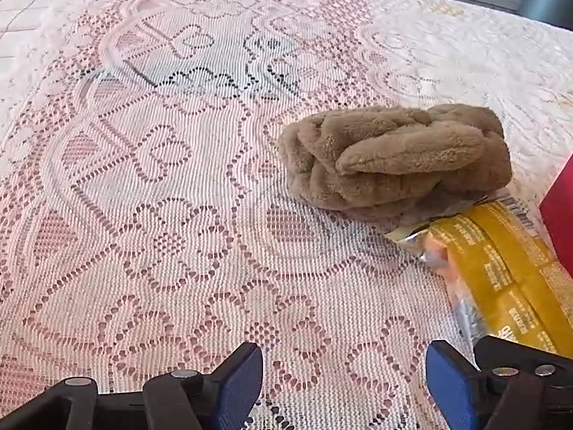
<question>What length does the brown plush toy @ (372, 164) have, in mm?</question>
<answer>Looks like 122 mm.</answer>
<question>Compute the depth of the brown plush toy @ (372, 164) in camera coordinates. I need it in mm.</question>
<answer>It's about 227 mm away.</answer>
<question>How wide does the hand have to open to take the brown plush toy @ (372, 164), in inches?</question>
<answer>Probably around 2.3 in.</answer>
